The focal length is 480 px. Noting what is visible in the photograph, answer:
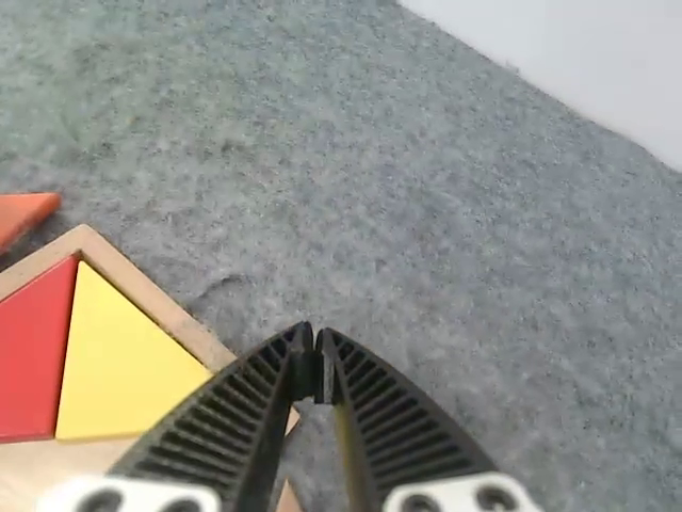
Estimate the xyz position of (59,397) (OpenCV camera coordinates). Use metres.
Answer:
(-0.105, 0.051, 0.173)

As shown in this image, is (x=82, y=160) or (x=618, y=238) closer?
(x=82, y=160)

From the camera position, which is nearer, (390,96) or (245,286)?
(245,286)

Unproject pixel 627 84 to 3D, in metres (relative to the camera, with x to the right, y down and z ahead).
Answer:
(0.199, -0.123, 0.346)

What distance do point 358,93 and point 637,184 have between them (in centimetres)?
20.6

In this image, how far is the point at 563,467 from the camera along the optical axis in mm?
213

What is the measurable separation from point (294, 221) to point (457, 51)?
0.213 m

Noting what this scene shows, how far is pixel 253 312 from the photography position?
21.2 cm

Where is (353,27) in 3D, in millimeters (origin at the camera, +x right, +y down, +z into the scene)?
(2, -163, 343)

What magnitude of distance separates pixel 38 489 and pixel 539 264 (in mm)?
250

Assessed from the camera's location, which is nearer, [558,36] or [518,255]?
[518,255]

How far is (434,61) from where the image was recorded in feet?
1.141

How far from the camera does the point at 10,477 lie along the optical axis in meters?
0.158

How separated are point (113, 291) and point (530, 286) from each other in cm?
20.4

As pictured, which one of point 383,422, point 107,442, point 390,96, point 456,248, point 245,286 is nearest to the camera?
point 383,422

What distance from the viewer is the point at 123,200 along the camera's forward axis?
0.736 ft

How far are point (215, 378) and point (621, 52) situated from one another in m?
0.360

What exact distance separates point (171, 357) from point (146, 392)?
0.015 meters

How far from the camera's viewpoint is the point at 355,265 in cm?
23.8

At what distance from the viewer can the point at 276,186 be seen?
25.2 cm

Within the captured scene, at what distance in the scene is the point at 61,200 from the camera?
0.216 metres

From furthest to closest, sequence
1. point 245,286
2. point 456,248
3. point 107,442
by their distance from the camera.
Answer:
point 456,248 → point 245,286 → point 107,442

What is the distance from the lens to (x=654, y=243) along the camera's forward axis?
1.020 feet
